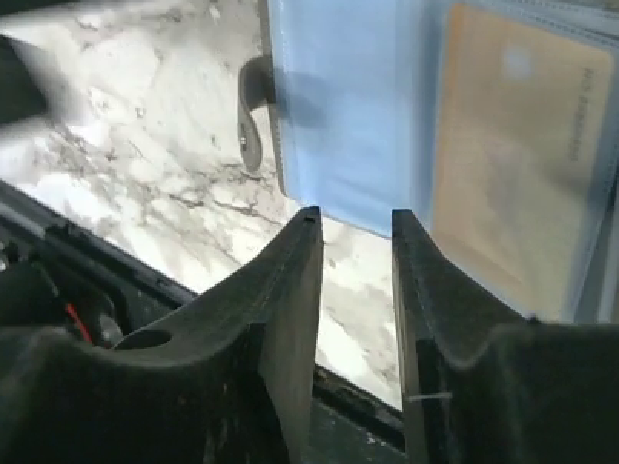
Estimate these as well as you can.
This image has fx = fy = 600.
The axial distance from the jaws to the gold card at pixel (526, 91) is 37 mm.
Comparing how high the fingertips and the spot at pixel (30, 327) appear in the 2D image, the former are higher.
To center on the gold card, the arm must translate right.
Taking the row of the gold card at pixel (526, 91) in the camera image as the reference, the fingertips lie below it.
